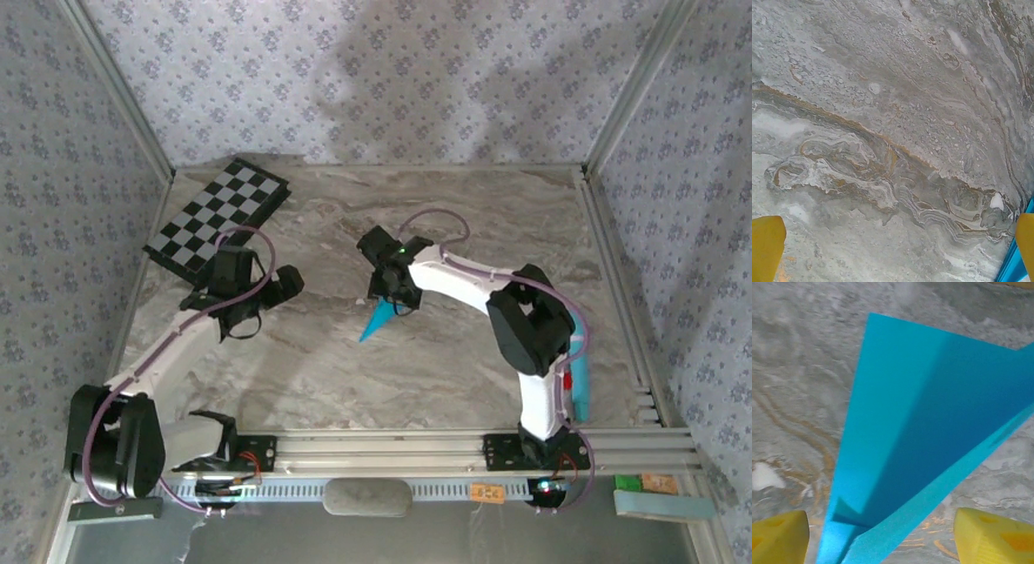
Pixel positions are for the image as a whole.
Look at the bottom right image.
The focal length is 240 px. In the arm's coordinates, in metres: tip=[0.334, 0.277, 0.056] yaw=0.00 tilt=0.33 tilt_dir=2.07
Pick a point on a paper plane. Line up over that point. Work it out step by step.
Paper plane: pixel (928, 424)
Where the gripper would land: (892, 484)
Offset right in the image ~ 0.019 m
Offset up in the image ~ 0.033 m
Image right, in the arm's axes = (cos(yaw), sin(yaw)) = (cos(0.00), sin(0.00)) = (1.000, 0.000)
Image up, in the arm's axes = (-sin(yaw), cos(yaw)) = (0.000, 1.000)
Move = offset right * image right + offset up * image up = 0.019 * (1.000, 0.000) + 0.033 * (0.000, 1.000) = (0.019, 0.033) m
New position = tip + move = (0.334, 0.277) + (0.019, 0.033) = (0.353, 0.310) m
Length of the move = sqrt(0.019**2 + 0.033**2) = 0.038 m
Lined up before moving (within 0.02 m)? 0.038 >= 0.02, so no
